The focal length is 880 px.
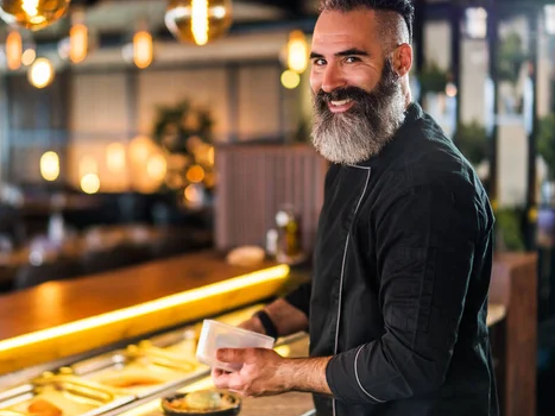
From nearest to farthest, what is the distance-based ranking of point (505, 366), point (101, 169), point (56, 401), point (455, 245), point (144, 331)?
point (455, 245)
point (56, 401)
point (144, 331)
point (505, 366)
point (101, 169)

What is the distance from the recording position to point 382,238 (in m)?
1.89

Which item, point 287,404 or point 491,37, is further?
point 491,37

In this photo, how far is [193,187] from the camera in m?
10.3

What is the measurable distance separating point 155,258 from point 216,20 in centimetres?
341

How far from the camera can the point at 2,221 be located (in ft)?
31.4

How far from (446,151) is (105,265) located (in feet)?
12.4

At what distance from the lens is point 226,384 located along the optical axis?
1948 millimetres

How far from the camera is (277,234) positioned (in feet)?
13.9

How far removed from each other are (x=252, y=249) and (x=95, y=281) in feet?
2.83

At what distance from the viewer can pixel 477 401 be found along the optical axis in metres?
2.02

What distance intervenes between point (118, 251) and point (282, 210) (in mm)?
1655

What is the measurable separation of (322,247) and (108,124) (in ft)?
37.1

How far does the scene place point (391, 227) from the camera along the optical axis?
185cm

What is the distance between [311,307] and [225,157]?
2.51m

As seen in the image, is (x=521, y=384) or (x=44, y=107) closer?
(x=521, y=384)

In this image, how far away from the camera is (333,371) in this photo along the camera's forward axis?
6.22 ft

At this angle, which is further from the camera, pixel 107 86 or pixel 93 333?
pixel 107 86

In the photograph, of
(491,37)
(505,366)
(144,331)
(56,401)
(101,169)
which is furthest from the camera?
(101,169)

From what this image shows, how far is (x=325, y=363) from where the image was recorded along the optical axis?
193 centimetres

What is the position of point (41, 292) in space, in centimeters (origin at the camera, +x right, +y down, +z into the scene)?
(-92, 33, 340)

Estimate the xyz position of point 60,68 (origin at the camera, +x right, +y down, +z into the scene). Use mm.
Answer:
(-3306, -2123, 13202)

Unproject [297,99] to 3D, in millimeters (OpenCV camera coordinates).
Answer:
(265, -1427, 11503)
